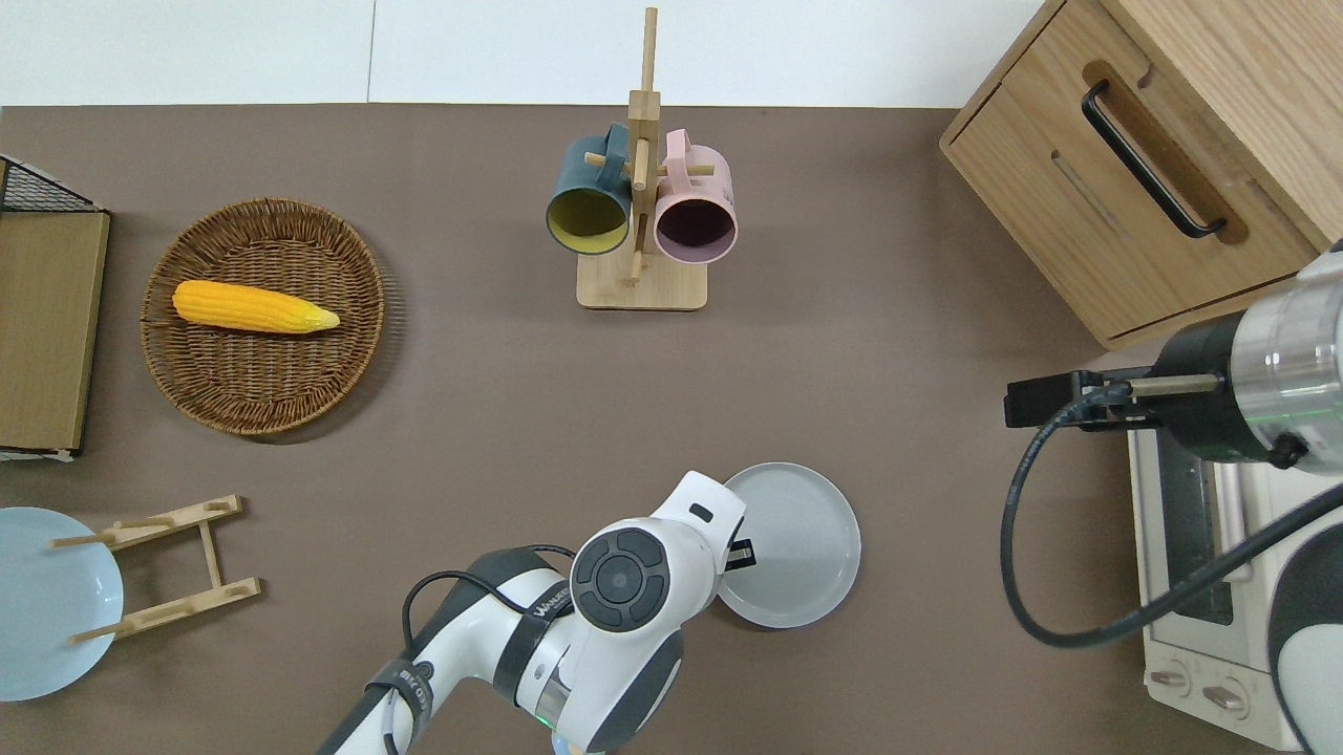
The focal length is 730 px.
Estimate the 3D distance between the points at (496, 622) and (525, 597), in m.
0.027
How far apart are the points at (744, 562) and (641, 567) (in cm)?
27.0
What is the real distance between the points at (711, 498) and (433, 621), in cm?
24.8
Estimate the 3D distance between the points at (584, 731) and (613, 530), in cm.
14.2
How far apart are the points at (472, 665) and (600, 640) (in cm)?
11.7
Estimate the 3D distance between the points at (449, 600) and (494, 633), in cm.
4.3
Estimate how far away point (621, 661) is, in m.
0.502
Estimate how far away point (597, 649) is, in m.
0.497
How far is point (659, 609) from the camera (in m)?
0.488
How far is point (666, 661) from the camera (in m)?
0.527
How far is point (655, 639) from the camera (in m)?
0.512
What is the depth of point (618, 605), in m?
0.488
